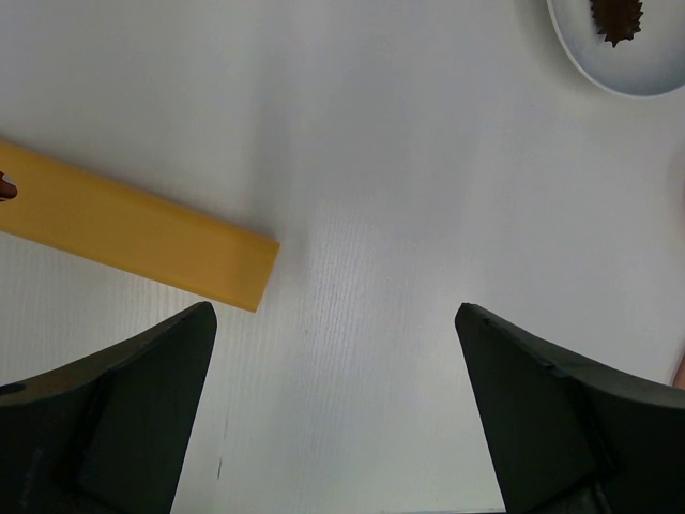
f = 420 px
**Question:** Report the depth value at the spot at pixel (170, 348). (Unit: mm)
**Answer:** Roughly 111 mm.

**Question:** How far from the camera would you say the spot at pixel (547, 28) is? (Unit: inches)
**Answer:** Maybe 12.8 in.

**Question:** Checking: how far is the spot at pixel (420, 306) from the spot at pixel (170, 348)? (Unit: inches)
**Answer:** Close to 9.6 in.

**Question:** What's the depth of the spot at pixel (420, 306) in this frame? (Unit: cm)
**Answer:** 33.1 cm, roughly.

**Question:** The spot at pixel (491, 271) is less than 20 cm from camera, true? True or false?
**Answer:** false

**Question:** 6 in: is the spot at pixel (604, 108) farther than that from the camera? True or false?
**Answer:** true

